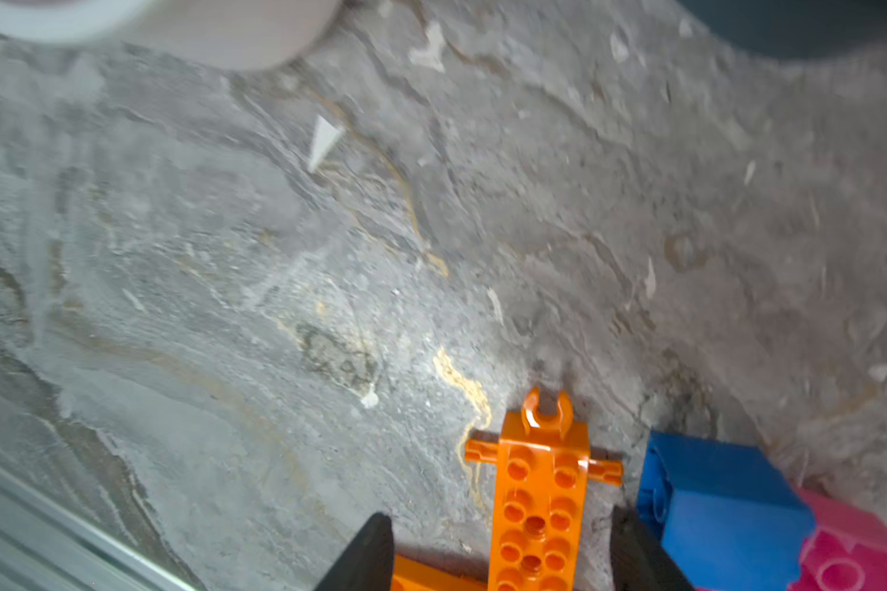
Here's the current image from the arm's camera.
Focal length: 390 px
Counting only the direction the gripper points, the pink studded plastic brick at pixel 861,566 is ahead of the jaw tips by 1.5 centimeters.
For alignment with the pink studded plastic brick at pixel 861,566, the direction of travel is right.
